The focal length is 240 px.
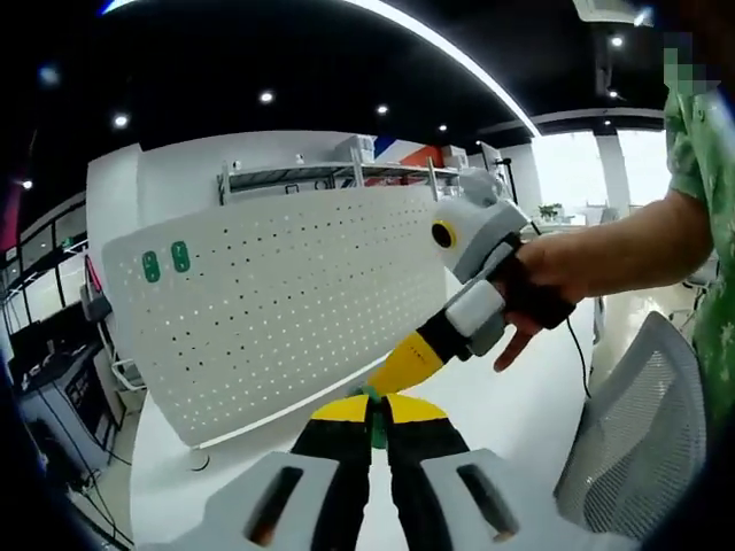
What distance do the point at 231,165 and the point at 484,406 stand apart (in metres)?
2.61

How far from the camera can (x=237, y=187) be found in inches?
85.18

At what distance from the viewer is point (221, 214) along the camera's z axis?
0.30 meters

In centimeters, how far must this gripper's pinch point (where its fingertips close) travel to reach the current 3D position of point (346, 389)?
35.6

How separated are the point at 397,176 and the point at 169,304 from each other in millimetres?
3932

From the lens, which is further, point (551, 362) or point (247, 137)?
point (247, 137)

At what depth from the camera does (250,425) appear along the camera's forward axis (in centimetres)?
33.7

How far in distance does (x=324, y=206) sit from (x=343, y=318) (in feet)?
0.69

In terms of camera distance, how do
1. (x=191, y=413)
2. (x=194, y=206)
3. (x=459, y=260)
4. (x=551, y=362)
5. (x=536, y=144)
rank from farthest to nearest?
(x=536, y=144), (x=194, y=206), (x=551, y=362), (x=191, y=413), (x=459, y=260)

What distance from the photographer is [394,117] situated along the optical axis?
3.33 m

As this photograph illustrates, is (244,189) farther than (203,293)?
Yes

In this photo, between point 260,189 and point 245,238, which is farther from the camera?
point 260,189

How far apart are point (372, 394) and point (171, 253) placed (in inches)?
13.02

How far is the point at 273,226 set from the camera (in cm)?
35.7

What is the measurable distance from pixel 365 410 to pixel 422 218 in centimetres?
54.5

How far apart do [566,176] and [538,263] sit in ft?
18.61

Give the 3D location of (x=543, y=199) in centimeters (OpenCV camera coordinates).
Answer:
(370.7, -178.2, 412.4)

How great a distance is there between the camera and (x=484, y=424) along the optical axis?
28.0 centimetres

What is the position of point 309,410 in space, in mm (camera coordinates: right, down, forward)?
(-117, 236, 386)

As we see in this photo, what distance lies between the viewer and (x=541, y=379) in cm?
32.3

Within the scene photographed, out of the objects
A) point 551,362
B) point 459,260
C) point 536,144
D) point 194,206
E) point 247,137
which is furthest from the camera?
point 536,144

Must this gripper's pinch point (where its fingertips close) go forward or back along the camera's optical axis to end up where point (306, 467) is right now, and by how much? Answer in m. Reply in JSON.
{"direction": "back", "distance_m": 0.072}

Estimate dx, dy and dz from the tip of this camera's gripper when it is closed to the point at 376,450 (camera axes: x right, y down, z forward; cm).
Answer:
(0.6, 18.6, 15.5)

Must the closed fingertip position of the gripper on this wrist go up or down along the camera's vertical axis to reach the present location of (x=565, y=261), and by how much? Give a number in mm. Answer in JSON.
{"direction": "up", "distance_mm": 65}

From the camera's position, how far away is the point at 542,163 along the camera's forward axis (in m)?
3.91

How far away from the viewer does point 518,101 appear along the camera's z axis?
2.65m

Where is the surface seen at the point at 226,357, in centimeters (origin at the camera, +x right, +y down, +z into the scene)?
(-23.1, 12.0, 31.7)
